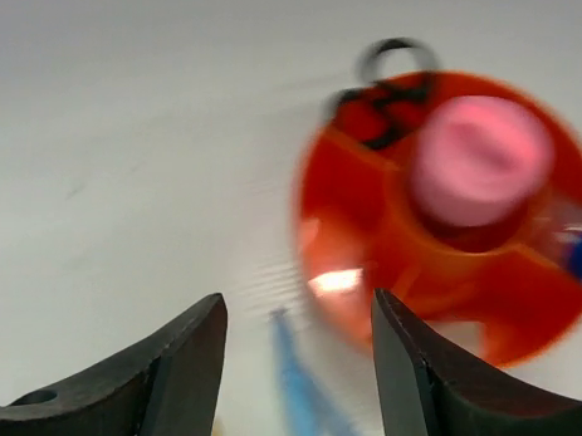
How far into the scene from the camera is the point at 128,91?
1.204 ft

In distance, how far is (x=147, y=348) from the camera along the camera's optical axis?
0.101 meters

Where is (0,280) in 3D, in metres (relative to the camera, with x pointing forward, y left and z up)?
(0.319, 0.183, -0.040)

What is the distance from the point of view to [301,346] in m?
0.296

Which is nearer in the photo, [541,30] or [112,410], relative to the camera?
[112,410]

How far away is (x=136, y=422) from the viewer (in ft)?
0.246

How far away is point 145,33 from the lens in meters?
0.385

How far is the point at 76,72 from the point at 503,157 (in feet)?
1.057

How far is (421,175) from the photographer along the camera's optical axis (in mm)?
181

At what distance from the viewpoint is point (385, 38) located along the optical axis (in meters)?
0.376

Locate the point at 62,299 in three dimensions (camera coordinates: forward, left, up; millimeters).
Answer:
(313, 142, -51)

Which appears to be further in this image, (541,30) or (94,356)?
(541,30)

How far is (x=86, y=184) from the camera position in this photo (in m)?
0.341

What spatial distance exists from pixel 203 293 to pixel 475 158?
0.649 feet

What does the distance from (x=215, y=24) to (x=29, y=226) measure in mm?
198

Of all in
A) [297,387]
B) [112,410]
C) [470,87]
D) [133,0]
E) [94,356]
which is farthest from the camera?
[133,0]

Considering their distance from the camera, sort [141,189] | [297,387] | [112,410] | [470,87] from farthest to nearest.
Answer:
[141,189]
[297,387]
[470,87]
[112,410]

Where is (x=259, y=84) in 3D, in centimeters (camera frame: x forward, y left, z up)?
(36.5, 2.2, 9.6)

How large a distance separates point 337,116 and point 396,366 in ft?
0.552

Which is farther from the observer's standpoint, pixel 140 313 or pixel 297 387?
pixel 140 313

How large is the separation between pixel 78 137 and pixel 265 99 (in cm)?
13.3

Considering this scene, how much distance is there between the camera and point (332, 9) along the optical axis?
1.271 ft

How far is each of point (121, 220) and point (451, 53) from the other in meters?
0.265
